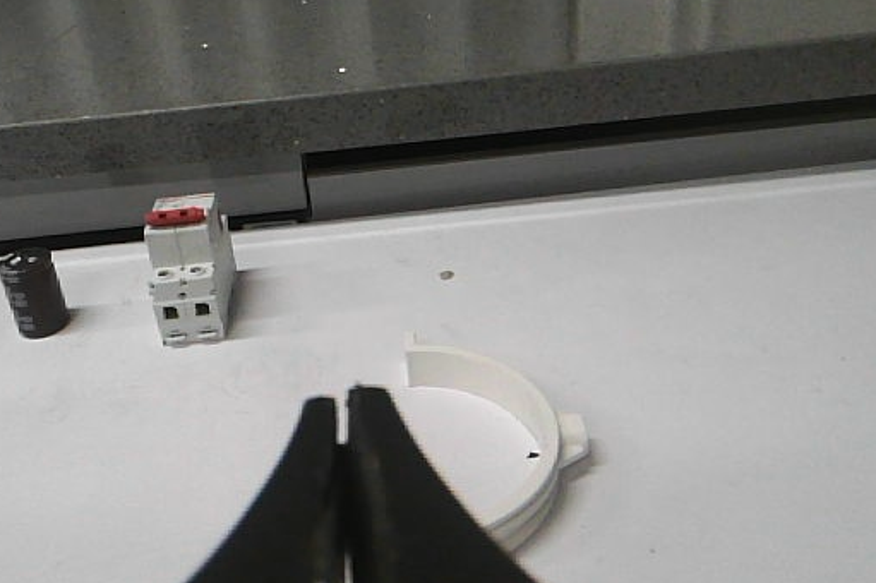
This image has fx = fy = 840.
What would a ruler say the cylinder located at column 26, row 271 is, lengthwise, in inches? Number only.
2

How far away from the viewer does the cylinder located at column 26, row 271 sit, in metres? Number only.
0.48

